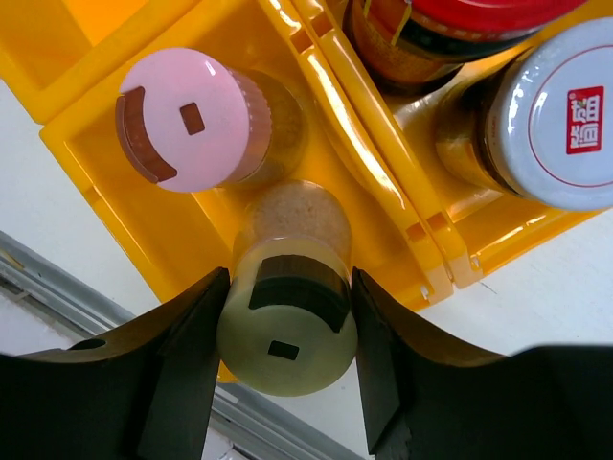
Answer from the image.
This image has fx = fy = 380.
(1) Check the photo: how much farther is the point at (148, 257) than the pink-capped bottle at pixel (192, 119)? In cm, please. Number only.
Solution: 4.9
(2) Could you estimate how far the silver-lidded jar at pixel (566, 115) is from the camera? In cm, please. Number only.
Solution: 12.1
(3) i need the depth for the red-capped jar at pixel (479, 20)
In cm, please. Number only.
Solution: 8.3
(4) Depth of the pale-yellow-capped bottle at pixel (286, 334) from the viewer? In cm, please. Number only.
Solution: 11.2
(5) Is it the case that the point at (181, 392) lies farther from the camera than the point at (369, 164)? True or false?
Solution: False.
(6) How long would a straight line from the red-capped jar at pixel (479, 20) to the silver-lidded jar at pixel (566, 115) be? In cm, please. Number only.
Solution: 6.0
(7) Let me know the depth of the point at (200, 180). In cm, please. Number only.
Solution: 12.7
